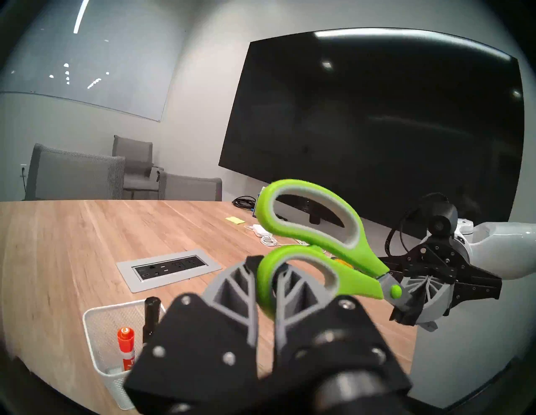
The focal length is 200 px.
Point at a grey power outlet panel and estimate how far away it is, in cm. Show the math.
Position in the image: (168, 269)
Endpoints: (123, 278), (216, 262)
Size in pixels = √((216 − 123)² + (278 − 262)²) = 94 px
Actual size ≈ 24.4 cm
Distance from the camera = focal length × actual size ÷ size in pixels = 200 × 24.4 ÷ 94 = 51.9 cm
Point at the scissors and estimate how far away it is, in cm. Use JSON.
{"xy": [365, 249], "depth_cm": 12.8}
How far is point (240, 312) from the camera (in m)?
0.08
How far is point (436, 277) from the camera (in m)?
0.18
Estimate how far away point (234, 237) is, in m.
0.82
